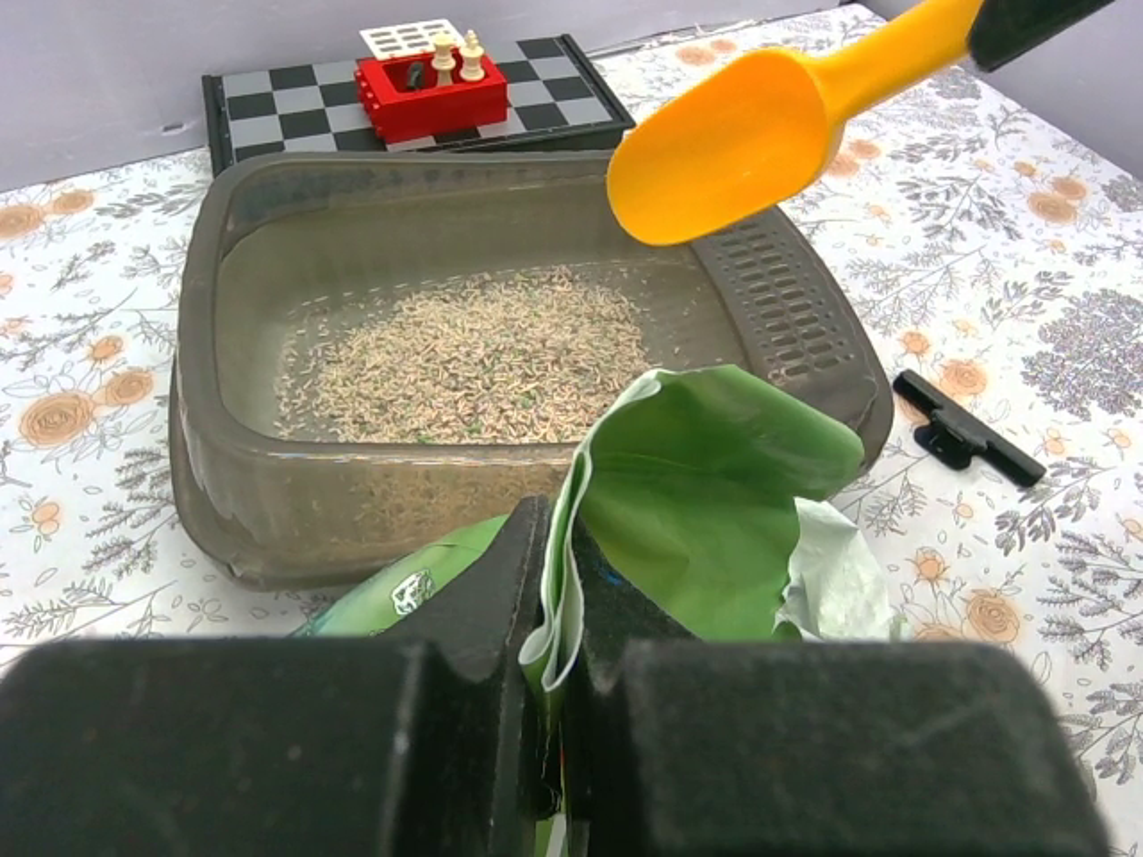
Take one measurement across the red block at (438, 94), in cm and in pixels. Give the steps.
Physical size: about 10.7 cm
Edge pixels: (362, 102), (506, 88)
Size in the image = sqrt((506 - 362)^2 + (102 - 88)^2) = 145 px
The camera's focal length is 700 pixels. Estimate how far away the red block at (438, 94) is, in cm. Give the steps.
Distance from the camera = focal length * physical size / size in the image = 700 * 10.7 / 145 = 51.7 cm
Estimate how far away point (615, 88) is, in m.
0.653
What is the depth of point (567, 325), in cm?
45.3
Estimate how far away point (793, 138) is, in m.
0.275
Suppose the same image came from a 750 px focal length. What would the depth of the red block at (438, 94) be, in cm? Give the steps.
Distance from the camera = focal length * physical size / size in the image = 750 * 10.7 / 145 = 55.3 cm
